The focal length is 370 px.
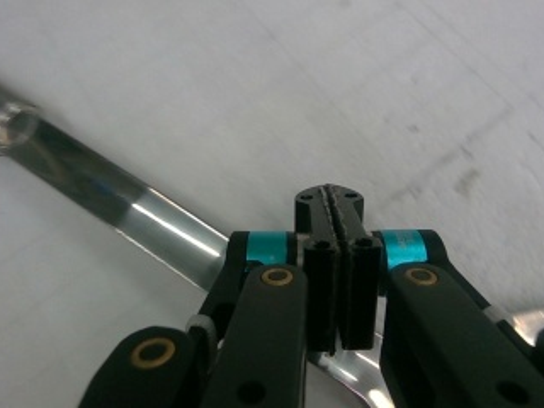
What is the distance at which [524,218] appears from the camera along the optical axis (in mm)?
112

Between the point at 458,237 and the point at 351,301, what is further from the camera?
the point at 458,237

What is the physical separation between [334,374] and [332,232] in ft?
0.125

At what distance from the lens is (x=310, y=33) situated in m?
0.141

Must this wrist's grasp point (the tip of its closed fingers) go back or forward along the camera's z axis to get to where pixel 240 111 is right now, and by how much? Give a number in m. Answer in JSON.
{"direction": "forward", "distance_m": 0.022}

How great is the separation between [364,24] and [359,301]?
4.41 inches

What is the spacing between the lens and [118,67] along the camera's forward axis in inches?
5.72

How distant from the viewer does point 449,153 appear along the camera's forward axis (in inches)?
4.75

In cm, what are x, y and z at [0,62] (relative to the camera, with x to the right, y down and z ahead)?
(-10.9, -5.7, 15.2)

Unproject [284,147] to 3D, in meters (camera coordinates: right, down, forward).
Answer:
(0.005, -0.020, 0.128)

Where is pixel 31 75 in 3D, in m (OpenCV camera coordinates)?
(-0.095, -0.051, 0.149)

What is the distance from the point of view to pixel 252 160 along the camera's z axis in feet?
0.418

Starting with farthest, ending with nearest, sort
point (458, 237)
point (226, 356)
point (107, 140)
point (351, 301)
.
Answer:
point (107, 140)
point (458, 237)
point (351, 301)
point (226, 356)

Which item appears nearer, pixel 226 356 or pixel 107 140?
pixel 226 356

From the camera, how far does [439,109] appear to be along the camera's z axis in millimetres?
126

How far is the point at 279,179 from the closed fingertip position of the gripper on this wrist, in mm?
22

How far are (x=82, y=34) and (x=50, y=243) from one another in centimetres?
8.6

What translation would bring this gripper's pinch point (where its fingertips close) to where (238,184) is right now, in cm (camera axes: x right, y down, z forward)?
(-2.5, -1.3, 1.3)

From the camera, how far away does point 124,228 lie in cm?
12.5

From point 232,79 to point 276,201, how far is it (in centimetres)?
5.1

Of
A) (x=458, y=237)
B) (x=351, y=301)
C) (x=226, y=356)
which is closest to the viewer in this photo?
(x=226, y=356)

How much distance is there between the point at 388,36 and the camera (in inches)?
5.39

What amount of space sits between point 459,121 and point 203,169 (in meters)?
0.090

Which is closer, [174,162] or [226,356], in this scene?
[226,356]

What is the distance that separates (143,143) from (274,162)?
0.157 ft

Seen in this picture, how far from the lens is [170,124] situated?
135 mm

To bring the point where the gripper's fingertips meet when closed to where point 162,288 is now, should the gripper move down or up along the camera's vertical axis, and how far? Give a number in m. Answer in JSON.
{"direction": "down", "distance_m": 0.020}
